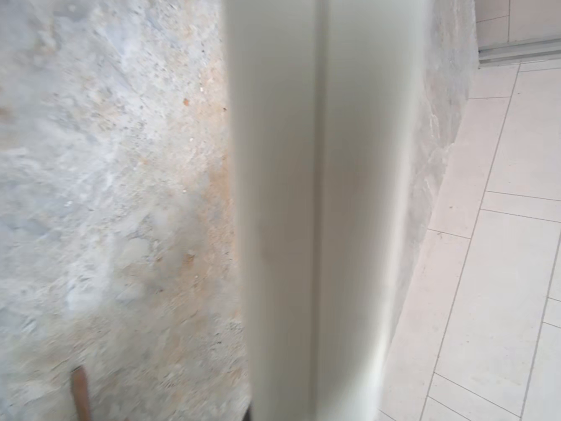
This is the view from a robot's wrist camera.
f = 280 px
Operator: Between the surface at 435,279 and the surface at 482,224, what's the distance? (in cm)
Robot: 13.1
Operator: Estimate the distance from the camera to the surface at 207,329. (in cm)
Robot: 19.9
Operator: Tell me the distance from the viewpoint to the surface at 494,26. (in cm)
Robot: 57.5
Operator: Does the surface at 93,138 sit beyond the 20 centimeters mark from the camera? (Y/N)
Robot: N
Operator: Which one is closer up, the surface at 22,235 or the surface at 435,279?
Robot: surface at 22,235
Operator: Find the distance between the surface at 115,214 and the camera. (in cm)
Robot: 14.8
